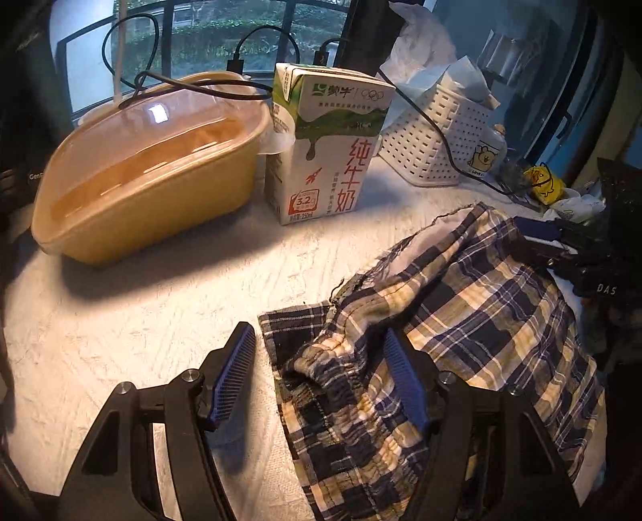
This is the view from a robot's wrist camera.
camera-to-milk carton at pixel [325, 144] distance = 5.4 inches
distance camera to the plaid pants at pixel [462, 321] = 4.4 inches
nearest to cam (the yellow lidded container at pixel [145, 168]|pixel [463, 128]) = the yellow lidded container at pixel [145, 168]
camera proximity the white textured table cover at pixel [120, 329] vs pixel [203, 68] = the white textured table cover at pixel [120, 329]
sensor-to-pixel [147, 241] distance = 5.0 inches
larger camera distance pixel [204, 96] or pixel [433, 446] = pixel [204, 96]
